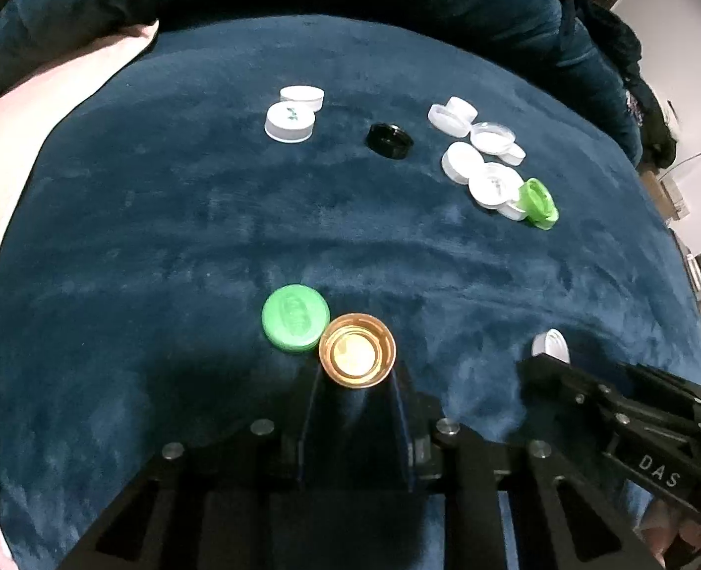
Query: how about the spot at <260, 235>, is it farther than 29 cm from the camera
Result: Nope
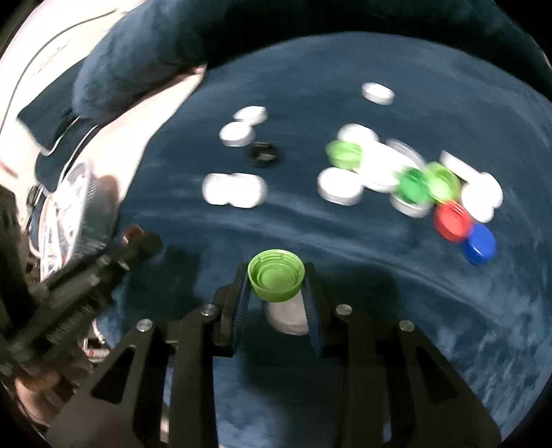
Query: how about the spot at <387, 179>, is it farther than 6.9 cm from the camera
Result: Yep
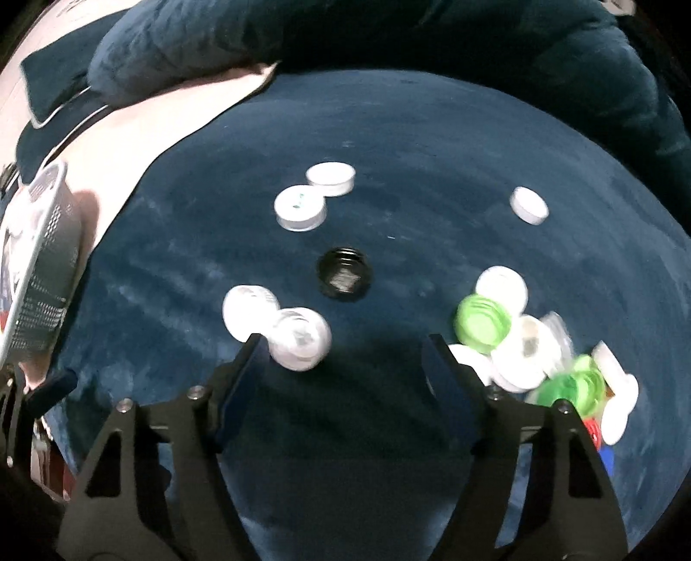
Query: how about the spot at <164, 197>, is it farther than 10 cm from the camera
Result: Yep
